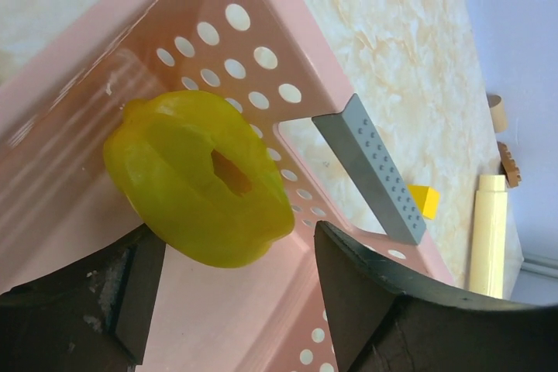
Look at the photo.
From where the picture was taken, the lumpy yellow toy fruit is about 11.2 cm away.
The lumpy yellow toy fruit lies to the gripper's left.
